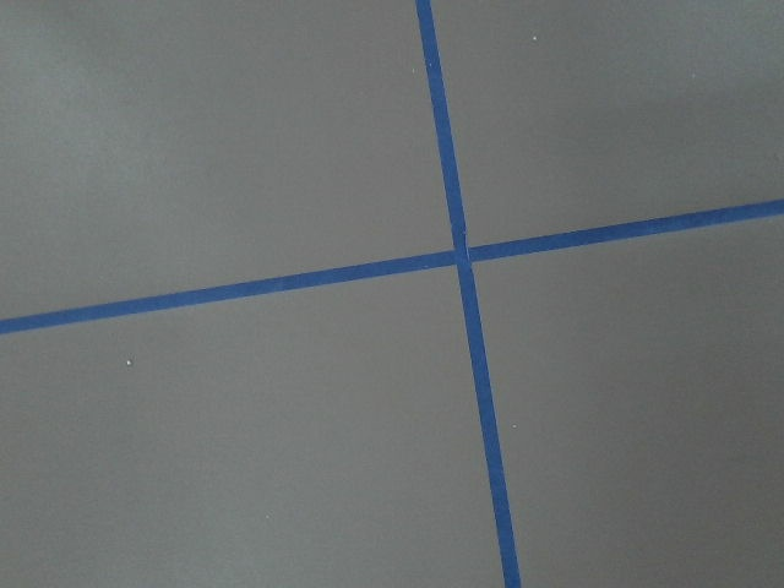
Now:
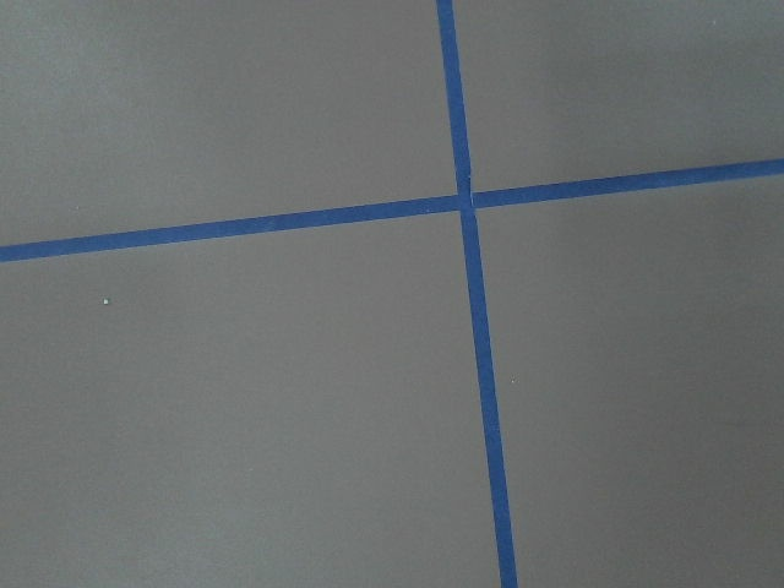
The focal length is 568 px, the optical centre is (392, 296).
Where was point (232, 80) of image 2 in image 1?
[240, 153]
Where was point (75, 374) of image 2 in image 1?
[102, 432]
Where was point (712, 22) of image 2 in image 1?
[690, 75]
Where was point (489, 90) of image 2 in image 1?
[479, 150]
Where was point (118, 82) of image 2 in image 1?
[136, 160]
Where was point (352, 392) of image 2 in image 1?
[361, 442]
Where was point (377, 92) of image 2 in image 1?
[375, 157]
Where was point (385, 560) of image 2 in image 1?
out of view
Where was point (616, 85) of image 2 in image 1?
[601, 139]
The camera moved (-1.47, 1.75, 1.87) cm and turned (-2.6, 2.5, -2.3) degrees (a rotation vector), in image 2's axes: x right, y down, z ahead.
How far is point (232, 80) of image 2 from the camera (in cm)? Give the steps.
Same point in image 1: (240, 153)
Lens distortion: small
With the camera's turn undone = (240, 153) rotated by (2.6, -2.5, 2.3) degrees = (218, 117)
Parallax in y = 117 − 80 = 37 px
Pixels from centre = 117 − 296 = -179 px
Depth = (focal length × move down − pixels from centre × move ahead) / parallax = (568 × 1.75 − (-179) × 1.87) / 37 = (994 − (-334.73)) / 37 = 1328.73 / 37 = 35.9 cm
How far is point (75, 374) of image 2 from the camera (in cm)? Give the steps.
Same point in image 1: (102, 432)
Lens distortion: small
With the camera's turn undone = (102, 432) rotated by (2.6, -2.5, 2.3) degrees = (68, 396)
Parallax in y = 396 − 374 = 22 px
Pixels from centre = 396 − 296 = 100 px
Depth = (focal length × move down − pixels from centre × move ahead) / parallax = (568 × 1.75 − 100 × 1.87) / 22 = (994 − 187) / 22 = 807 / 22 = 36.7 cm
